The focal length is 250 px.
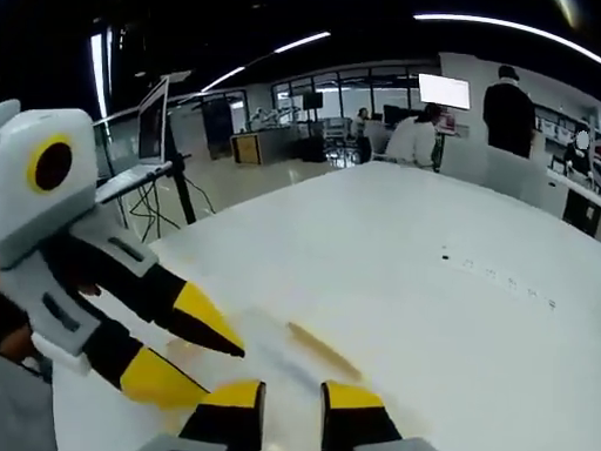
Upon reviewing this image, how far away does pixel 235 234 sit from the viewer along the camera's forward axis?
0.479 m

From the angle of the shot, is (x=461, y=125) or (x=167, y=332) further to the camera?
(x=461, y=125)

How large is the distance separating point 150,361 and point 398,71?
6076 millimetres

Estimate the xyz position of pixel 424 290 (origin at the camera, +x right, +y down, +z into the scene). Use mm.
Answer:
(163, 80, 286)

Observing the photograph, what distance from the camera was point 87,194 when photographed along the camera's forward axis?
0.335 ft

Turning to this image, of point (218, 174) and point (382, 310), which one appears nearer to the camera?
point (382, 310)

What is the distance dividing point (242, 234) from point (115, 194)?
34.0 centimetres

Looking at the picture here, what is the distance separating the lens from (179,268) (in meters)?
0.383

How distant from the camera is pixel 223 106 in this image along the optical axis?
18.902ft

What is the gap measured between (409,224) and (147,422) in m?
0.514

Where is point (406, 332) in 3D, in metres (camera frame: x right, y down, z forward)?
(0.115, 0.110, 0.228)

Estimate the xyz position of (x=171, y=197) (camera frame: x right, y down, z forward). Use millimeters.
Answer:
(-2015, -495, 3538)

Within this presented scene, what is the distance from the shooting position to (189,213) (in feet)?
2.650

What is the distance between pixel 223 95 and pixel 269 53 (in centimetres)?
212.1

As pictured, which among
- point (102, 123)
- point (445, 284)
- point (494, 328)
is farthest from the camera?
point (102, 123)

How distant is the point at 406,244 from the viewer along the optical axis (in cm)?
39.2

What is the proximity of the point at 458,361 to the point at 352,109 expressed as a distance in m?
6.037

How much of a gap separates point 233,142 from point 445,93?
4459 millimetres

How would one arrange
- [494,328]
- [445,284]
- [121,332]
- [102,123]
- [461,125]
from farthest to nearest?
[102,123]
[461,125]
[445,284]
[494,328]
[121,332]

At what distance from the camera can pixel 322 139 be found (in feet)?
16.537

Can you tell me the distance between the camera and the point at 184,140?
18.181ft

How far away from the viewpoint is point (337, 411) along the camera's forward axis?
0.258 feet

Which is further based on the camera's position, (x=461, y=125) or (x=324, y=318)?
(x=461, y=125)
